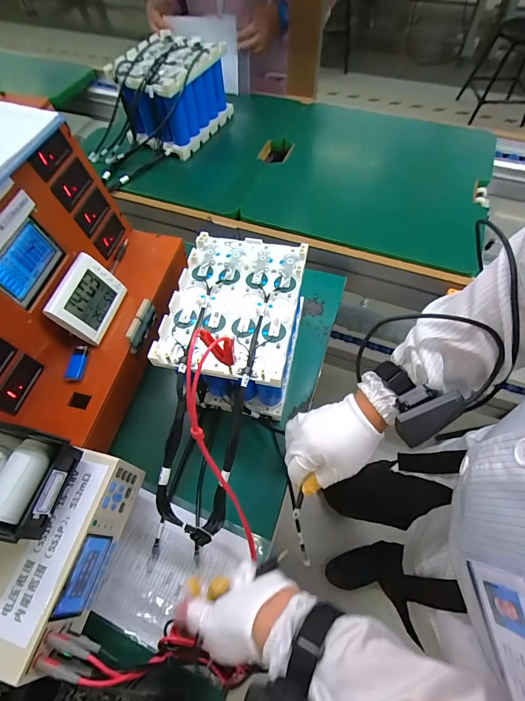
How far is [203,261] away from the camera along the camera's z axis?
543 millimetres

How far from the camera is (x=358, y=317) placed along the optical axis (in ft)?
3.647

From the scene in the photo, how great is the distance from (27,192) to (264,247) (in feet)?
1.086

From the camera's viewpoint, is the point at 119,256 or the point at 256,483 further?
the point at 119,256

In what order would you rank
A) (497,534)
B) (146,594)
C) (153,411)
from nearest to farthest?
1. (497,534)
2. (146,594)
3. (153,411)

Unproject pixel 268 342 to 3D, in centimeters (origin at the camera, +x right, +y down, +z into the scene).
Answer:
(0.7, -1.1, 46.3)

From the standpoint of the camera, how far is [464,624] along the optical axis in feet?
1.271

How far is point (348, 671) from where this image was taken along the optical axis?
279 millimetres

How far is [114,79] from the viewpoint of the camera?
739mm

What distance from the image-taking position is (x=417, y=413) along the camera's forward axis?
350 millimetres

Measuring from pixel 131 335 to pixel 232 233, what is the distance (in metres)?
0.347

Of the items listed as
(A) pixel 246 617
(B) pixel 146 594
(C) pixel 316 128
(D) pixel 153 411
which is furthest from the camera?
(C) pixel 316 128

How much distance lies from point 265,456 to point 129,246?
1.450 ft

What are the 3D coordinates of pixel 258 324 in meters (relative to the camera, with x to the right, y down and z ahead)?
(-0.006, -0.035, 0.477)

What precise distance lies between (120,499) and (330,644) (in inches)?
11.01

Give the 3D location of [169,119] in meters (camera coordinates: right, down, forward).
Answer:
(-0.206, -0.512, 0.770)

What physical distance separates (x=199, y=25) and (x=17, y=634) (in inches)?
48.74

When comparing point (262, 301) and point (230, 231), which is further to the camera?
point (230, 231)

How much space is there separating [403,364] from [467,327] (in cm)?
7.3

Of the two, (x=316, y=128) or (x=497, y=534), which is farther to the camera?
(x=316, y=128)

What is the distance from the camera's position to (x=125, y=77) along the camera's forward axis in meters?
0.747

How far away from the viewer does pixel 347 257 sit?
701 mm

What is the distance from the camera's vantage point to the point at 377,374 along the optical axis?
0.400 m
